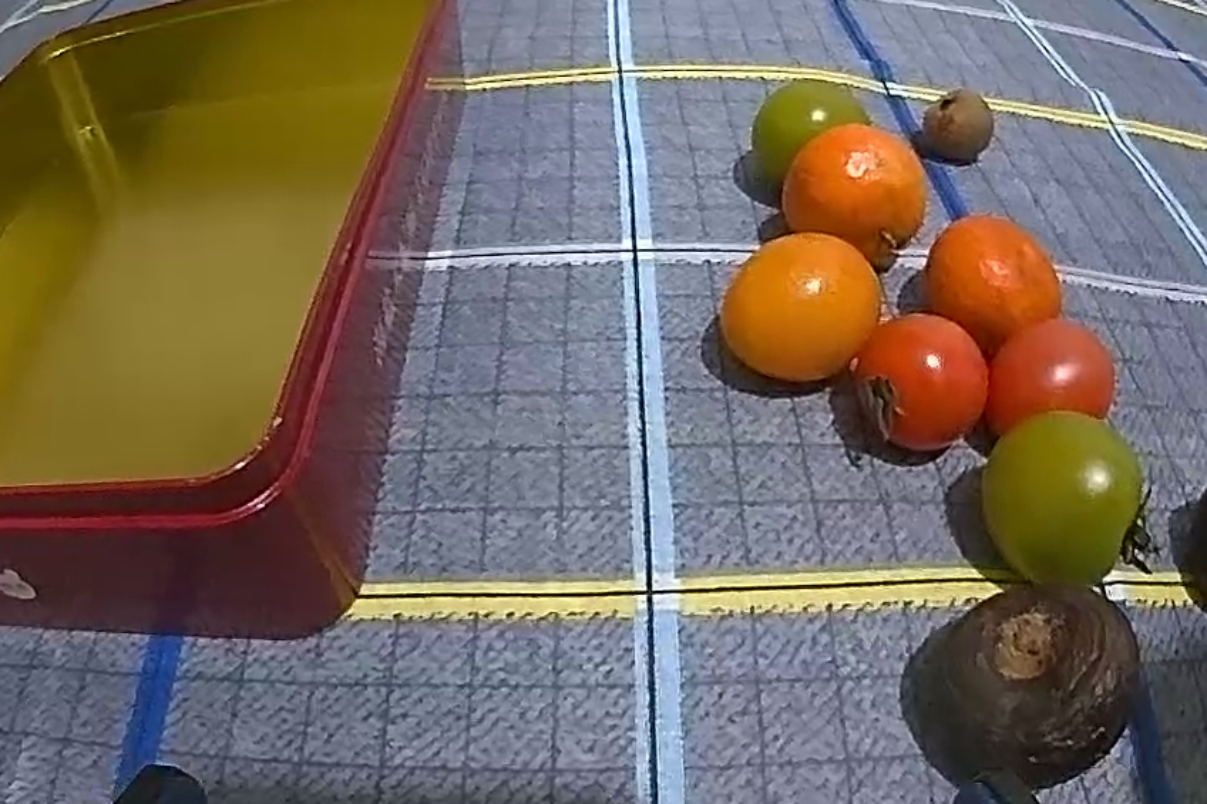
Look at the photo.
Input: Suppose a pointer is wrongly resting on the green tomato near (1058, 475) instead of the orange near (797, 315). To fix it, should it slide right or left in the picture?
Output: left
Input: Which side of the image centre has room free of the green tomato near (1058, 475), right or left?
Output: left
